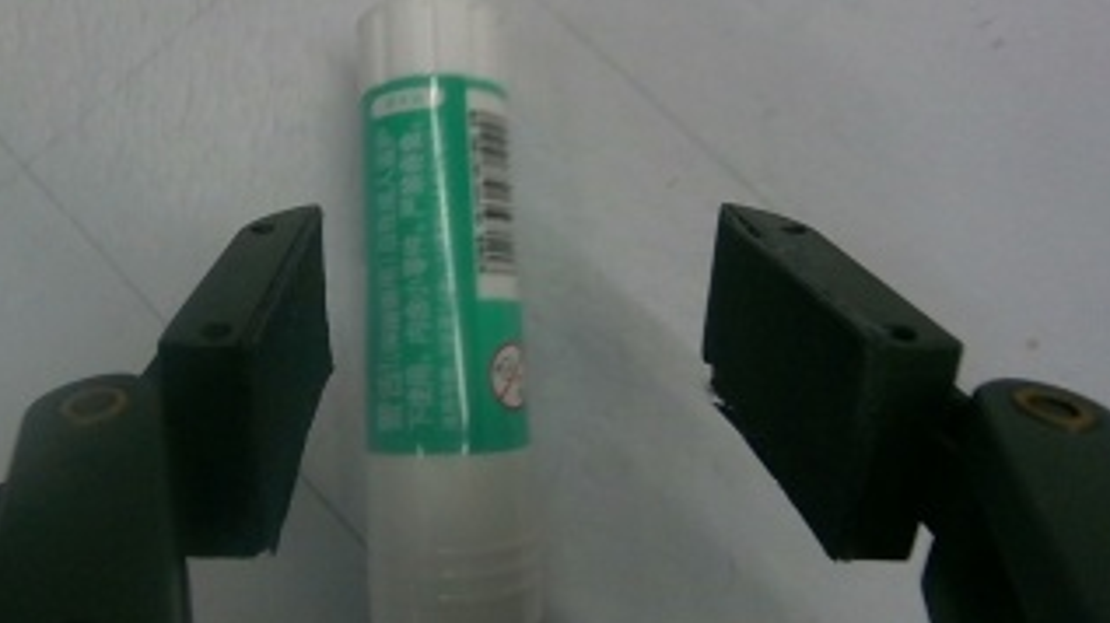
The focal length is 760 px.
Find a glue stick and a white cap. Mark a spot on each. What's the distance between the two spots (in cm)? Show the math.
Glue stick: at (453, 533), depth ~ 10.9 cm
White cap: at (428, 33), depth ~ 12.3 cm
Difference across the image ~ 7.5 cm
Depth difference = 12.3 - 10.9 = 1.4 cm
Straight-line distance = sqrt(difference across the image**2 + depth difference**2) = sqrt(7.5**2 + 1.4**2) = 7.6 cm
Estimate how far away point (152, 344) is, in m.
0.138
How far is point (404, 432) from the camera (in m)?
0.112
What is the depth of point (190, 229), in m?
0.141
